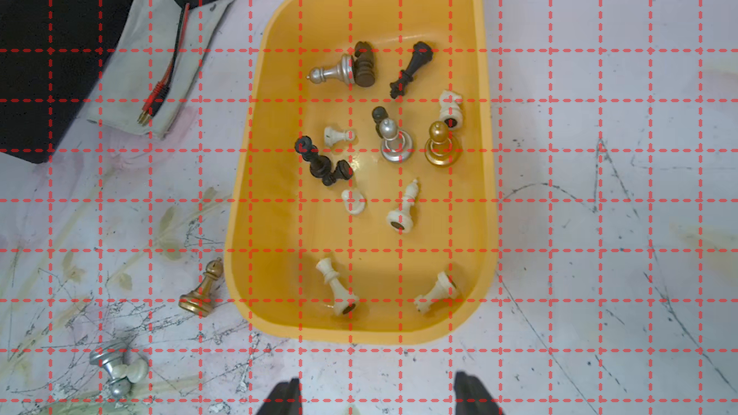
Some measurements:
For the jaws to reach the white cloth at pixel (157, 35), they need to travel 9.4 inches left, 1.8 inches up and 14.5 inches forward.
